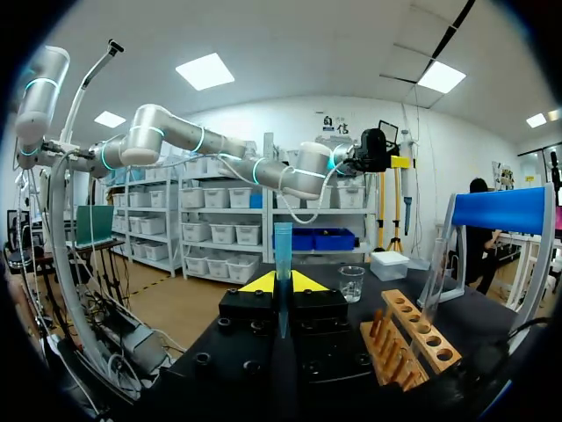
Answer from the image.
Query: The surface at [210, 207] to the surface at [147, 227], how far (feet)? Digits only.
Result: 4.1
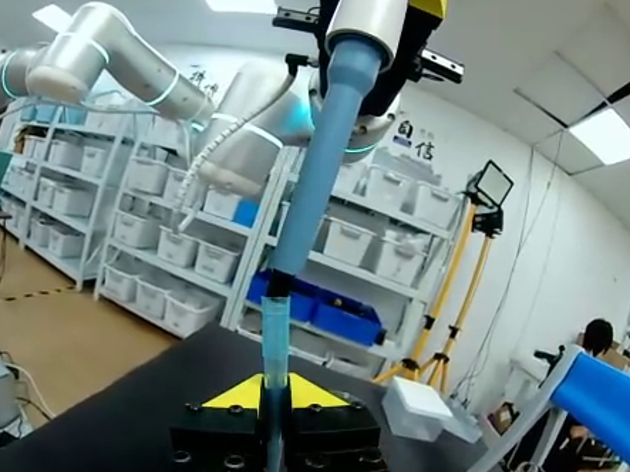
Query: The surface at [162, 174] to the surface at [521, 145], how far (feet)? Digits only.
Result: 10.1
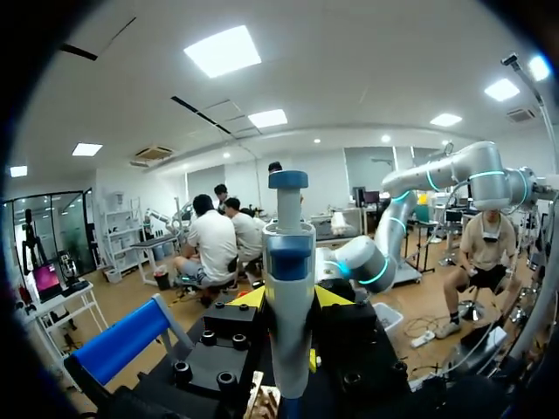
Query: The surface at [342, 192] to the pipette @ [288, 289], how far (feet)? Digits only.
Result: 17.9
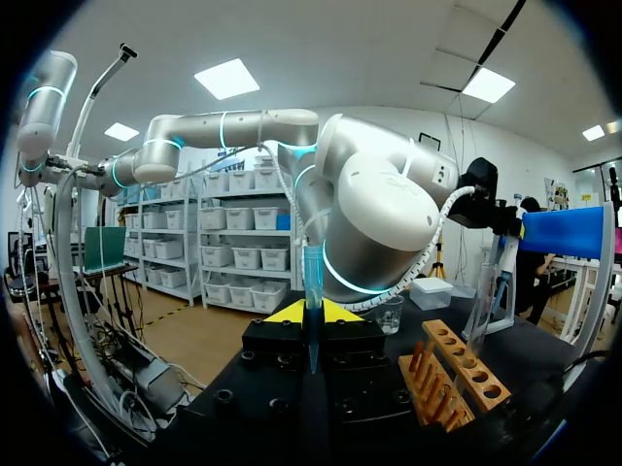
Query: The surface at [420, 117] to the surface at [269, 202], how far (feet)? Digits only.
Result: 7.7
